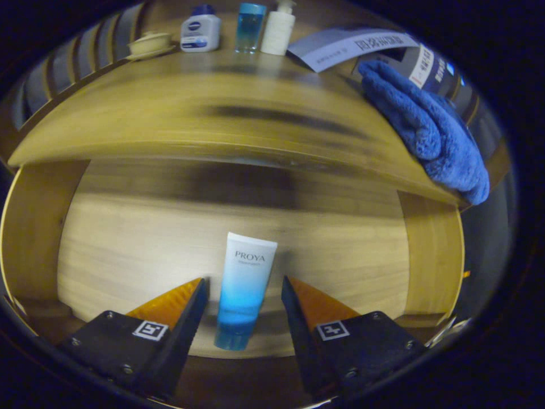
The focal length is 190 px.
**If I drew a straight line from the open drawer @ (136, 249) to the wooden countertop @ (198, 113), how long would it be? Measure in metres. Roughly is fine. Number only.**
0.16

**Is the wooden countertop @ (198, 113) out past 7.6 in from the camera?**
no

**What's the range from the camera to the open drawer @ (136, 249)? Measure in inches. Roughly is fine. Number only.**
6

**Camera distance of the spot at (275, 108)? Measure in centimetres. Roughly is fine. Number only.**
10

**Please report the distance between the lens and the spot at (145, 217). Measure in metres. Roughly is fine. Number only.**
0.16

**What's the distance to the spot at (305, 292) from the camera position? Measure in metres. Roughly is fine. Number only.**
0.11

